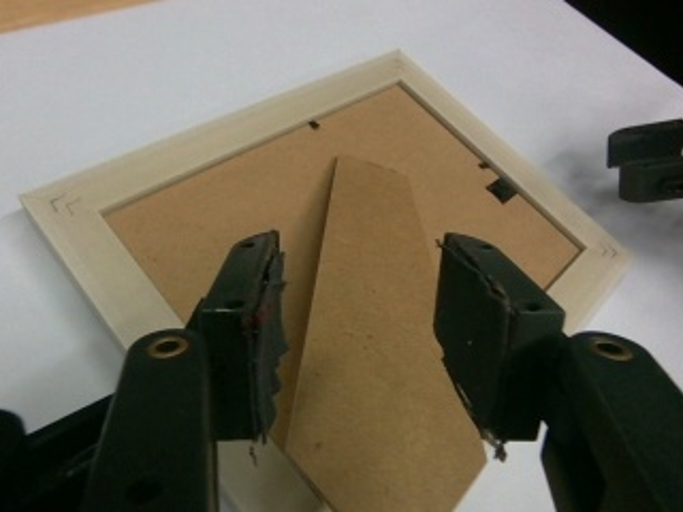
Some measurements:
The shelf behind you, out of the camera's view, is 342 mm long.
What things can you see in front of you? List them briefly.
Picture frame with a brown backing and flap, white surface, black gripper fingers
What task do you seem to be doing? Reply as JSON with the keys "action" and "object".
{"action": "grasp", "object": "stand flap on the back of a picture frame"}
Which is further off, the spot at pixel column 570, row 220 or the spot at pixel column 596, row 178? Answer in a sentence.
Given the spot at pixel column 570, row 220 and the spot at pixel column 596, row 178, the farther one from the lens is the spot at pixel column 596, row 178.
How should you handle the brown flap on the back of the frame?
Grip it gently, without bending it.
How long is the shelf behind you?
342 mm
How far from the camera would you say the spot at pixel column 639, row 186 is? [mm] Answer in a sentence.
Measured from the camera, the spot at pixel column 639, row 186 is 272 millimeters away.
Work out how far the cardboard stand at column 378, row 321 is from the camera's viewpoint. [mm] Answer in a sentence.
The depth of the cardboard stand at column 378, row 321 is 169 millimeters.
